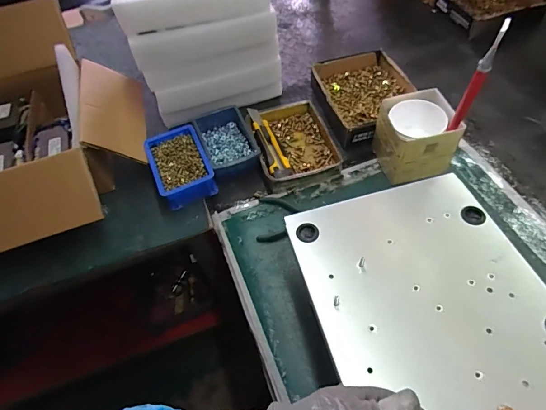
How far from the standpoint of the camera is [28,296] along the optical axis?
1.975 ft

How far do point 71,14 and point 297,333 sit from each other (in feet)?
7.069

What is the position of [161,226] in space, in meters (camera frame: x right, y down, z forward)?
(-0.196, 0.039, 0.636)

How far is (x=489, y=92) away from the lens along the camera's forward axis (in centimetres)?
76.0

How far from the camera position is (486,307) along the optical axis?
0.398m

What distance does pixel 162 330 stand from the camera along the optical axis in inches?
40.86

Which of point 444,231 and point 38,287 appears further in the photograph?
point 38,287

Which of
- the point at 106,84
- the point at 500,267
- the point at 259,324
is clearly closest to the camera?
the point at 500,267

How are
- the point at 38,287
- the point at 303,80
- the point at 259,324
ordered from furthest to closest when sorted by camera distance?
the point at 303,80 > the point at 38,287 > the point at 259,324

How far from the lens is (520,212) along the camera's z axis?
0.597 meters

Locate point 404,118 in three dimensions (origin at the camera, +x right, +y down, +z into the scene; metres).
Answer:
(0.238, -0.155, 0.652)

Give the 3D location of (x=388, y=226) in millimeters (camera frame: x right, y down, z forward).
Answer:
(152, 29, 473)

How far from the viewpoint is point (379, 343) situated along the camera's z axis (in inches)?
15.14

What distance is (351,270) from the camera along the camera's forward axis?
0.439 metres

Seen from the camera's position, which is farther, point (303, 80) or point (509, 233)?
point (303, 80)

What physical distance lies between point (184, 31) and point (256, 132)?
21.5 centimetres

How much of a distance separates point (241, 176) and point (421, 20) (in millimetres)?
662

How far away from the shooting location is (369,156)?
69.2 centimetres

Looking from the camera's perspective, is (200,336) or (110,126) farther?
(200,336)

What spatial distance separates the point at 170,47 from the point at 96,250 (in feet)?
1.233

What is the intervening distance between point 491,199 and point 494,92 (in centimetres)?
28.3

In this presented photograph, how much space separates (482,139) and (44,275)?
81.7 centimetres

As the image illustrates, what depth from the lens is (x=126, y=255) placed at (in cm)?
60.4
